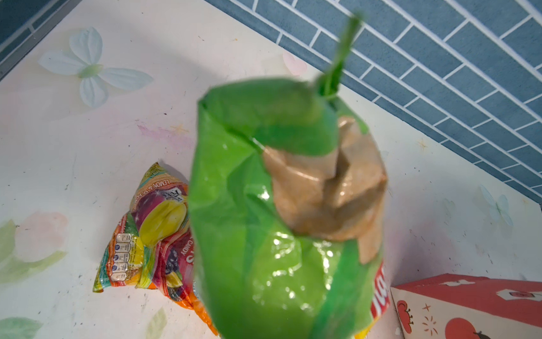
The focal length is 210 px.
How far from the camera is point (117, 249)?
0.176 m

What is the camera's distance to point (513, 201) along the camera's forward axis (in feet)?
1.834

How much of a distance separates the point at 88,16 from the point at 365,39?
428mm

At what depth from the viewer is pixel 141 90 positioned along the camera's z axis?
29.0 centimetres

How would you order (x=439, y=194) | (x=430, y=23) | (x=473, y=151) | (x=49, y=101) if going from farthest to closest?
(x=473, y=151)
(x=439, y=194)
(x=430, y=23)
(x=49, y=101)

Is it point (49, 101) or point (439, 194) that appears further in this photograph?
point (439, 194)

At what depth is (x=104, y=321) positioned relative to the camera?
0.617 feet

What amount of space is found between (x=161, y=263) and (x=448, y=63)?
1.743 ft

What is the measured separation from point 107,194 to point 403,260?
0.435 m

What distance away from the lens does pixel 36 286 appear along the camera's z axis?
181 millimetres

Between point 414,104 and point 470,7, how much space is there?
0.167m

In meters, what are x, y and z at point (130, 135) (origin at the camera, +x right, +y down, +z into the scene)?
(-0.172, -0.038, 0.262)

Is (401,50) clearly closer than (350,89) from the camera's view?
Yes

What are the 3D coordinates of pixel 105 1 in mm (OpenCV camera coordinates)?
(-239, -225, 326)

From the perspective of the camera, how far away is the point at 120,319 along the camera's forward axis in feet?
0.633

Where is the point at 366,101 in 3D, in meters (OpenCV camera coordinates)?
(0.198, -0.128, 0.467)

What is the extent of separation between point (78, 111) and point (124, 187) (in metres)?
0.103

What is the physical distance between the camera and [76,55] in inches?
10.95

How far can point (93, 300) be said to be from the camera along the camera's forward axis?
191mm

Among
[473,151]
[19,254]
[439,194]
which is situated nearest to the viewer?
[19,254]

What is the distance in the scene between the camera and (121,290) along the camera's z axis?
0.661ft

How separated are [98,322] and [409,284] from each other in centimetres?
41.0

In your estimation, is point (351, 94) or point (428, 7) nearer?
point (428, 7)
